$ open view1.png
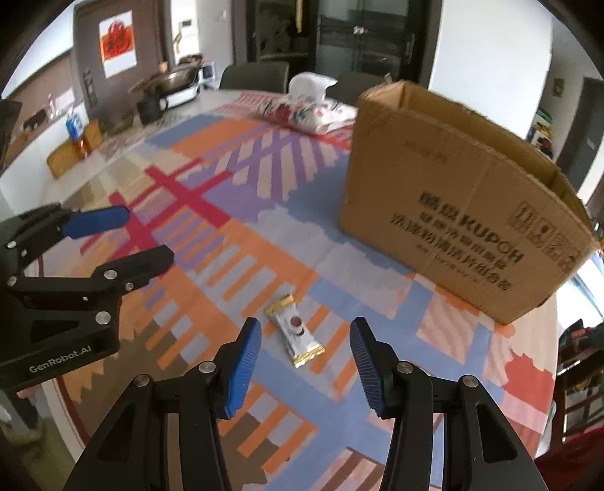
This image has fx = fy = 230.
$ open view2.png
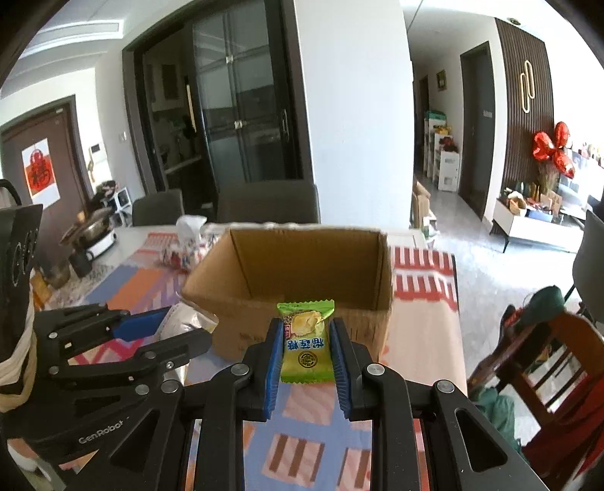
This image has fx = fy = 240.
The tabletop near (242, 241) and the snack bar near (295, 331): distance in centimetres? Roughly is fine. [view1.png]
12 cm.
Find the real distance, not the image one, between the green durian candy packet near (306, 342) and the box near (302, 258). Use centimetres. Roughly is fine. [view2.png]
25 cm.
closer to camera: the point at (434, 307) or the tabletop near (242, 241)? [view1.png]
The point at (434, 307).
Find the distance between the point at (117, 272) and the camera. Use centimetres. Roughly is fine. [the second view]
59 cm.
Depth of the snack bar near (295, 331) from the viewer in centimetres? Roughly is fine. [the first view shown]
18 cm.
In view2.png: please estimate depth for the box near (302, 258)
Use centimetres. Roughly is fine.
35 cm.
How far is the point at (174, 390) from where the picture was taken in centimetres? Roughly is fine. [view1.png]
7 cm.
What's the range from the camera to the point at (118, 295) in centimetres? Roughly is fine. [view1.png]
9 cm.
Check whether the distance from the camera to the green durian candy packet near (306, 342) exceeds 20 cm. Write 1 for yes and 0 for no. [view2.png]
0
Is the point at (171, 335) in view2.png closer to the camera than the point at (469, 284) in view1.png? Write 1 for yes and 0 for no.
1
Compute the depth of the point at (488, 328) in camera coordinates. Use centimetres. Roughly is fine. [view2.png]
102 cm.
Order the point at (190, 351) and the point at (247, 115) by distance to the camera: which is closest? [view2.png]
The point at (190, 351).
